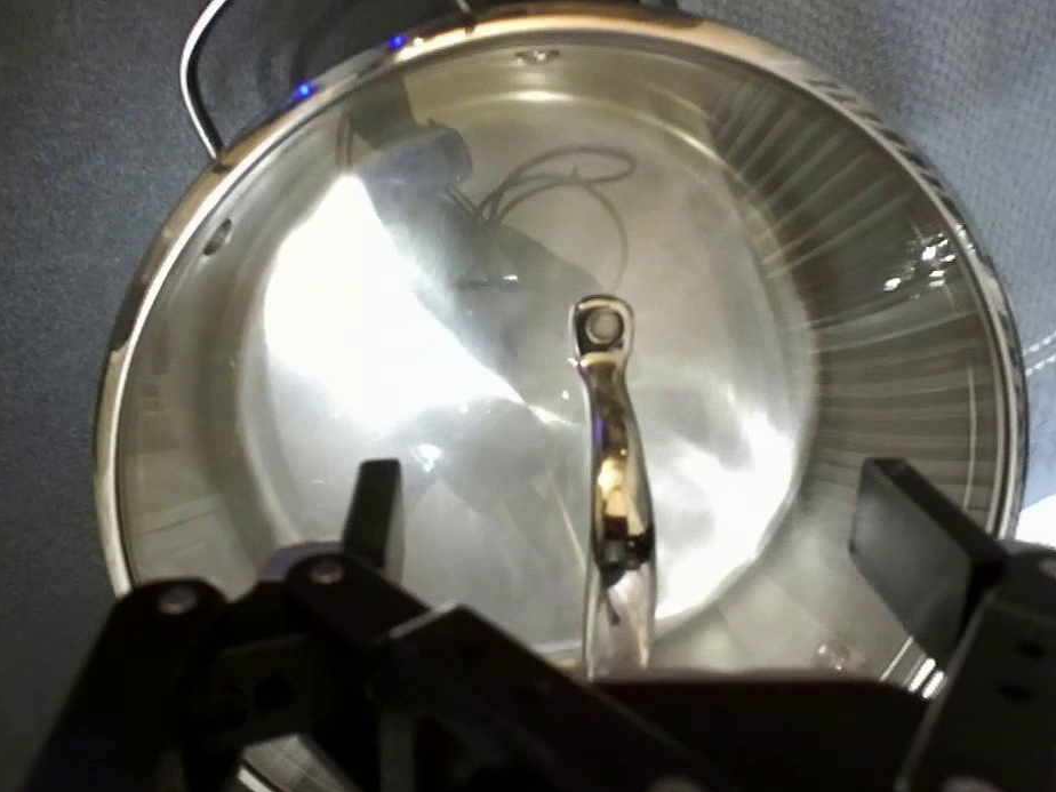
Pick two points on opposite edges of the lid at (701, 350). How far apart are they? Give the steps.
Physical size ≈ 23.6 cm
Edges: (149, 259), (1021, 403)
Size in the image = sqrt((1021 - 149)^2 + (403 - 259)^2) = 884 px
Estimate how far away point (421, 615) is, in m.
0.102
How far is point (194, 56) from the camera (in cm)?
30.3
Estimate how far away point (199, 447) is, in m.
0.283
